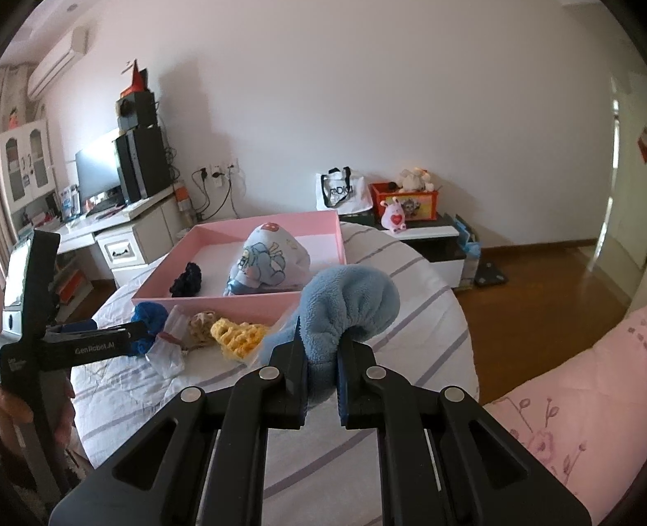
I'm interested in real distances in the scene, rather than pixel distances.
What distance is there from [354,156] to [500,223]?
1.250 m

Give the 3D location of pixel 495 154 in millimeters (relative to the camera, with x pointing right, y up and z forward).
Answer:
(1182, 736, 1322)

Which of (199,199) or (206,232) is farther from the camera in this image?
(199,199)

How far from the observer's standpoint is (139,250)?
996 millimetres

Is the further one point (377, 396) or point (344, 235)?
point (344, 235)

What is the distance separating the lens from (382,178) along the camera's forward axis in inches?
56.54

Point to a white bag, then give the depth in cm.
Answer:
(343, 193), 132.1 cm

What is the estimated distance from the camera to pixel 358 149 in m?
1.346

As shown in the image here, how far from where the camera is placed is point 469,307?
131.2 cm

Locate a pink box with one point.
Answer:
(282, 223)

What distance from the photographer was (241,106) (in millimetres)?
1190

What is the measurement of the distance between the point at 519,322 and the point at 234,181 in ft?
6.282

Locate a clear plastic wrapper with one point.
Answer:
(167,353)

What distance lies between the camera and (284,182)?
143.5 centimetres

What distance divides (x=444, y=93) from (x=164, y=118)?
5.682 ft

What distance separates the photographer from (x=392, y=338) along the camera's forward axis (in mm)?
258

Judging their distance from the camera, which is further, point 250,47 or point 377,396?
point 250,47

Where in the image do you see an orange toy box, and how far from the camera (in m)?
(405,200), 1.283 m

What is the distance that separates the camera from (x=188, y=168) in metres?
1.350

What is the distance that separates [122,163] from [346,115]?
127.0cm

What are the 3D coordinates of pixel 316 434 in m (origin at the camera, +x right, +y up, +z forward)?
(-0.005, -0.141, 0.173)
